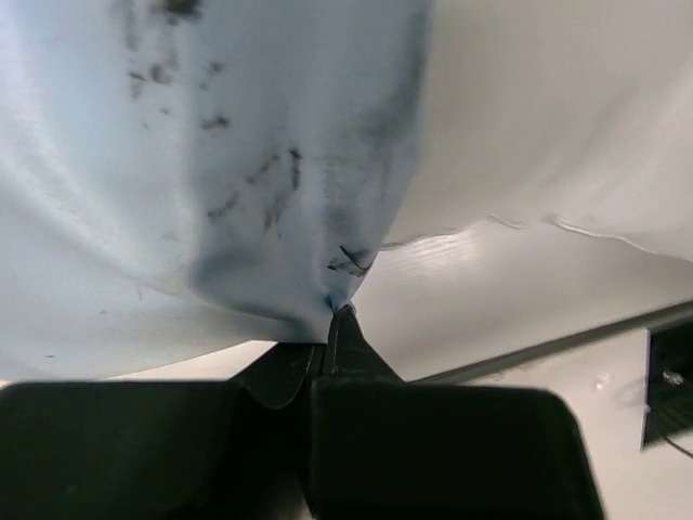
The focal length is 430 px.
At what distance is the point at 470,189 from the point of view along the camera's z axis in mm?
271

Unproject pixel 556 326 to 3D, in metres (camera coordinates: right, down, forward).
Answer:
(0.159, 0.047, 0.321)

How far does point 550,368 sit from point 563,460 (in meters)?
0.334

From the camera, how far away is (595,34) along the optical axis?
25.0cm

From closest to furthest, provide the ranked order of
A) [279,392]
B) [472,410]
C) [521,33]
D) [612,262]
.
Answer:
[472,410] < [279,392] < [521,33] < [612,262]

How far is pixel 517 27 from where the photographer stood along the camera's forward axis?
239 millimetres

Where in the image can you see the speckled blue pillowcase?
(217,172)

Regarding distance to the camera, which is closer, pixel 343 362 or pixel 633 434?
pixel 343 362

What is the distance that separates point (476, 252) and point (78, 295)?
0.236 meters

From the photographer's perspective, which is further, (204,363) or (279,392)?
(204,363)

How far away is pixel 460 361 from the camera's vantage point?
0.314 meters

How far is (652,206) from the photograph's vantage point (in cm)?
28.5

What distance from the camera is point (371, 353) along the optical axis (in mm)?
99

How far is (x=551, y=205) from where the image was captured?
0.935 feet

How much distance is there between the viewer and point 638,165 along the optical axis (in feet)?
0.901

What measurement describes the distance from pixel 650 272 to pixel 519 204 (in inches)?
5.18

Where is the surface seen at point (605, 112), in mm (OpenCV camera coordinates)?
(164, -96, 266)

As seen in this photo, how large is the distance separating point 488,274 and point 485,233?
30 mm
